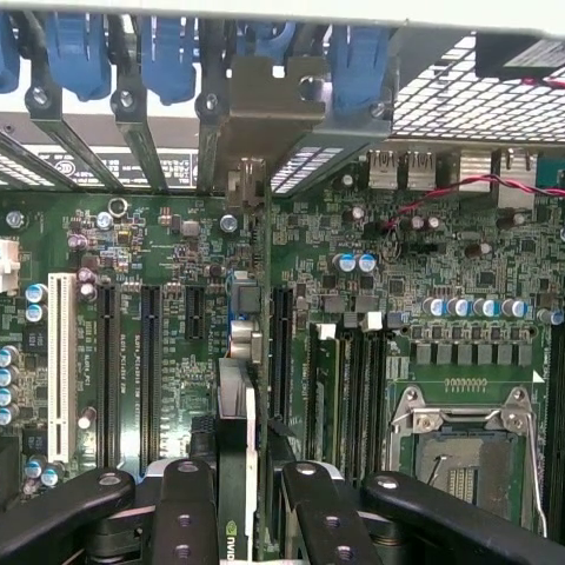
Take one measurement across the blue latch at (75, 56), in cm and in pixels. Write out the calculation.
Real size ≈ 1.2 cm
Edges: (49, 60), (106, 52)
Size in the image = √((106 − 49)² + (60 − 52)²) = 58 px
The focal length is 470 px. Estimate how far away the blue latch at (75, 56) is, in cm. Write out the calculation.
Distance from the camera = focal length × real size ÷ size in the image = 470 × 1.2 ÷ 58 = 9.7 cm
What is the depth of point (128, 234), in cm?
22.0
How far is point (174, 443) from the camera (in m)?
0.22
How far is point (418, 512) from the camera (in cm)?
8.8
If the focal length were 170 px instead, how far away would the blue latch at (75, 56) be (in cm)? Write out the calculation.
Distance from the camera = focal length × real size ÷ size in the image = 170 × 1.2 ÷ 58 = 3.5 cm
